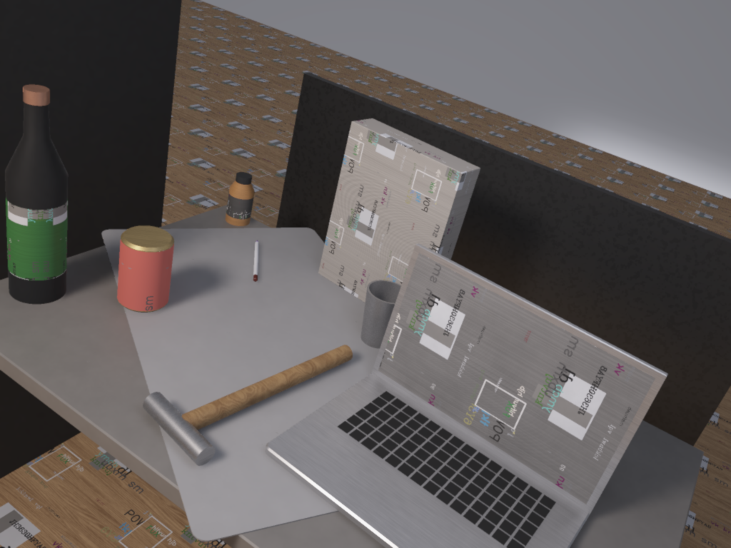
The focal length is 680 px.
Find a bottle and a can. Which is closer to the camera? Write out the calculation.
Bottle: at (240, 200), depth ≈ 128.9 cm
Can: at (145, 268), depth ≈ 96.4 cm
Depths: 96.4 < 128.9
Closer to the camera: can
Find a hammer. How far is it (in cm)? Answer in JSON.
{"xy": [233, 403], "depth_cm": 84.8}
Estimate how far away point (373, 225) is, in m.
1.11
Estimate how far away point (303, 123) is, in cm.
147.1
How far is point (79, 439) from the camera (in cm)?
158.5
